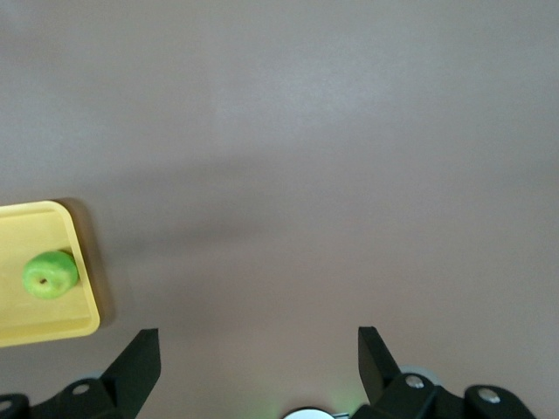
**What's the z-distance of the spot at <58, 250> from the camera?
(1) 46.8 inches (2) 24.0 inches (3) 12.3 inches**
2

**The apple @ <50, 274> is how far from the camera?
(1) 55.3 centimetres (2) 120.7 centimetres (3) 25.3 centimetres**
1

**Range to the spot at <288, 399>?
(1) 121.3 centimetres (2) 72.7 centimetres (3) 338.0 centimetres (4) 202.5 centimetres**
2

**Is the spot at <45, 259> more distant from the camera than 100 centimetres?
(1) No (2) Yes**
1

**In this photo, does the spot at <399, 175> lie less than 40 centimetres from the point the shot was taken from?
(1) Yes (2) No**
2

